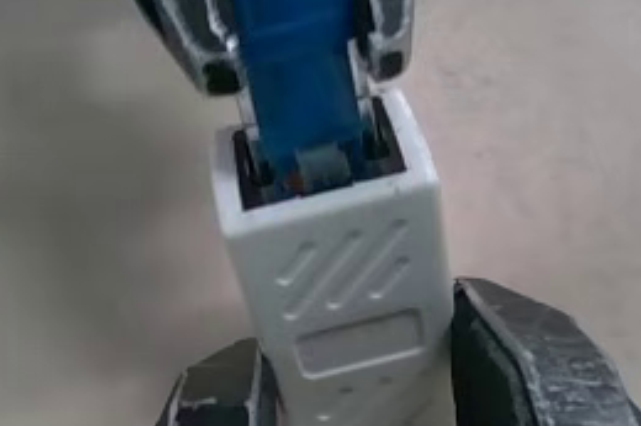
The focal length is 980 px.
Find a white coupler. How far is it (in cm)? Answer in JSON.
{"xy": [336, 301], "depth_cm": 9.0}
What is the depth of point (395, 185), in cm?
8.3
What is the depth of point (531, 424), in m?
0.072
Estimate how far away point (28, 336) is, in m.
0.118
